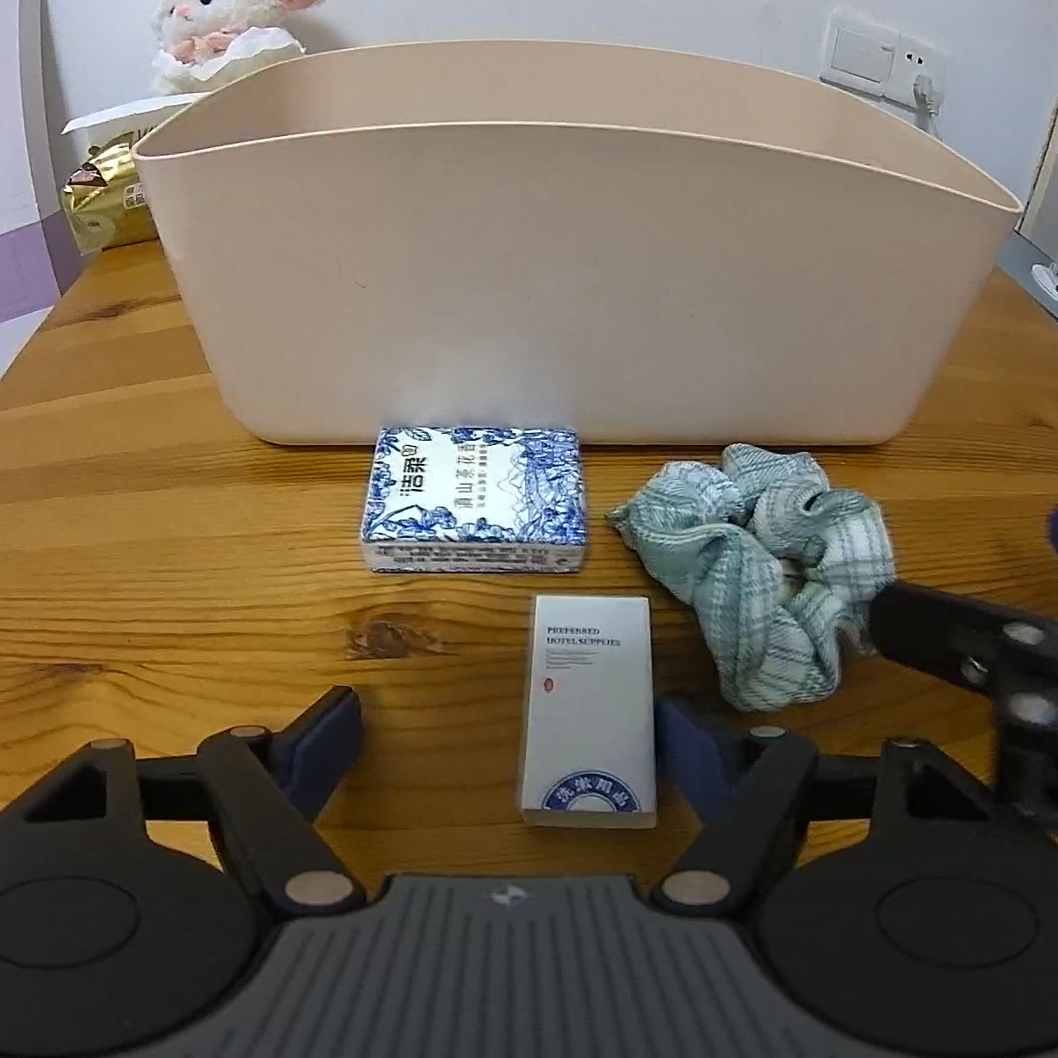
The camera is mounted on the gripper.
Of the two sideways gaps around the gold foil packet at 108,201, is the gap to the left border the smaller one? yes
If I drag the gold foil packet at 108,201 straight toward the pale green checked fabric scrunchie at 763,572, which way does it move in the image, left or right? right
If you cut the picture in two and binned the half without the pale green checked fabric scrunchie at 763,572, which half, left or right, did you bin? left
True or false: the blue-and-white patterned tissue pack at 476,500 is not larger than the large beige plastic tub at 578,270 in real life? true
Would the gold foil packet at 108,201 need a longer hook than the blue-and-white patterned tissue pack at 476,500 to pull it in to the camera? yes
